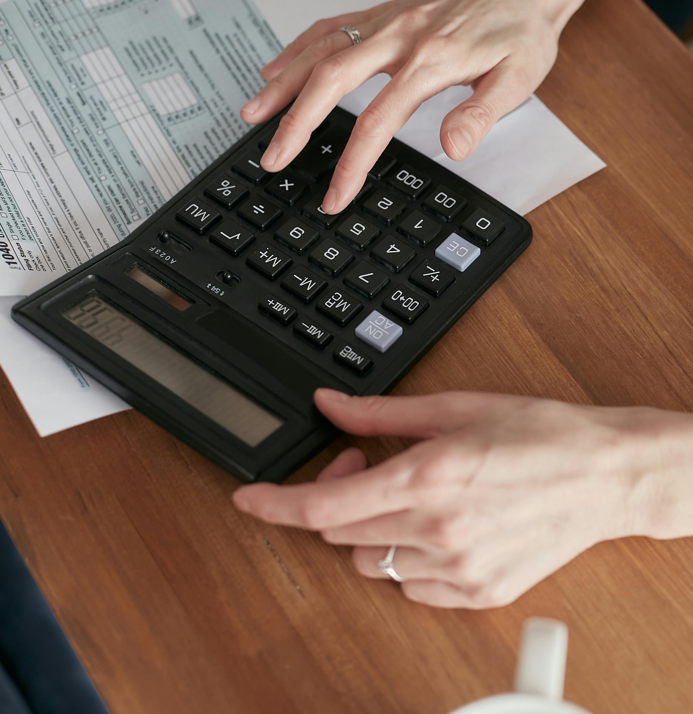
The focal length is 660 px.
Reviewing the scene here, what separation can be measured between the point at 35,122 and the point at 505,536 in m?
0.53

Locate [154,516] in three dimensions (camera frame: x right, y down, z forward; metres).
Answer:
(-0.12, 0.10, 0.43)

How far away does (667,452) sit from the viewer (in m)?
0.43

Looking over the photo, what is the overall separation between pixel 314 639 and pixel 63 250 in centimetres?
36

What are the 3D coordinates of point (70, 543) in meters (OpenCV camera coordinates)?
(-0.17, 0.12, 0.42)

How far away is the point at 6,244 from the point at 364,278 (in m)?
0.28

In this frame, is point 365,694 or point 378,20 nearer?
point 365,694

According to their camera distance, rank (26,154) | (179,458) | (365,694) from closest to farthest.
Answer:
1. (365,694)
2. (179,458)
3. (26,154)

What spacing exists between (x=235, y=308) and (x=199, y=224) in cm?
8

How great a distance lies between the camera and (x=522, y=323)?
52cm

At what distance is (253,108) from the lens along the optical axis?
22.5 inches

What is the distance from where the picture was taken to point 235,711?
0.38 m

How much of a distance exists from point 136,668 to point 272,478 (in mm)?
133

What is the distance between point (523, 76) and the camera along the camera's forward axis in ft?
1.98

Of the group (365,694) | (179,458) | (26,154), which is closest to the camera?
(365,694)

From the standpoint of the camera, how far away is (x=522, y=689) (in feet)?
0.99

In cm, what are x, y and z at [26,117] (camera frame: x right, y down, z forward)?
(-29, -22, 60)

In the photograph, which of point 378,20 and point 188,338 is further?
point 378,20

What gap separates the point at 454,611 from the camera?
41cm

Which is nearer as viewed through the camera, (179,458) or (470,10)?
(179,458)

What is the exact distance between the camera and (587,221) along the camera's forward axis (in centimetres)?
57

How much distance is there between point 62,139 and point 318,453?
384mm

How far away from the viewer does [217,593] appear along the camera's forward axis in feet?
1.34
